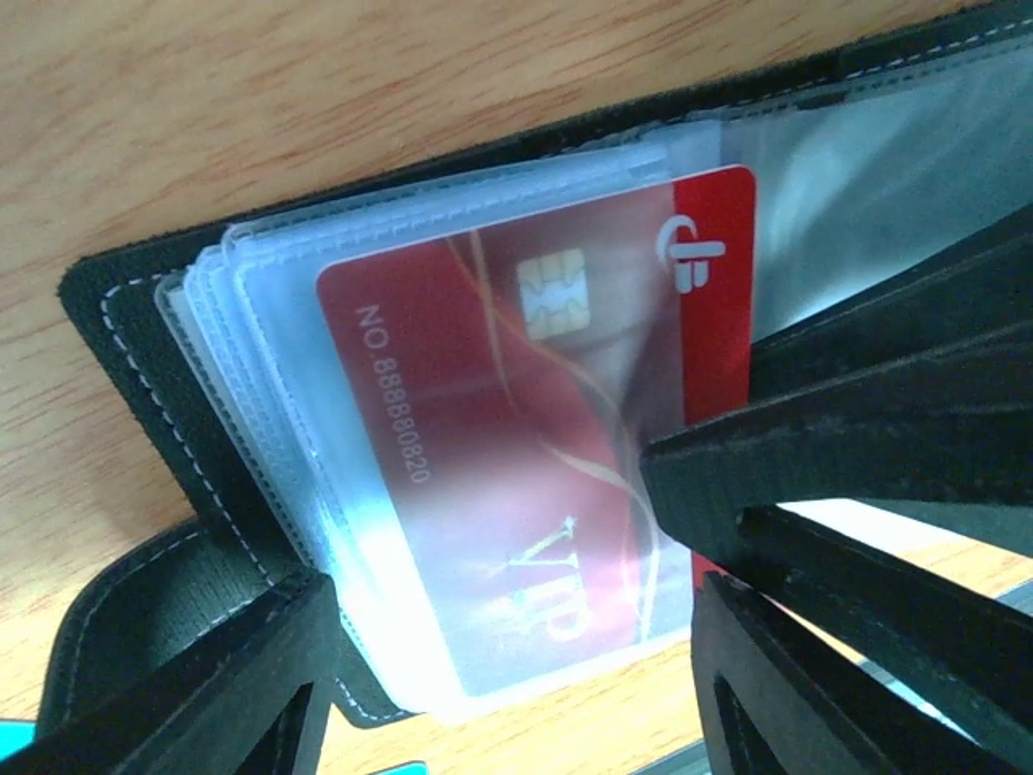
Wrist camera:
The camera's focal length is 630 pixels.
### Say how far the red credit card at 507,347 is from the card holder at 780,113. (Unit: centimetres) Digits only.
4.7

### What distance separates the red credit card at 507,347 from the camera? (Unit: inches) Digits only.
3.1

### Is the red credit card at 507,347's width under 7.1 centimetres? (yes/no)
Yes.

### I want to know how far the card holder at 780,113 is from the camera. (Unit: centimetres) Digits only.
8.2

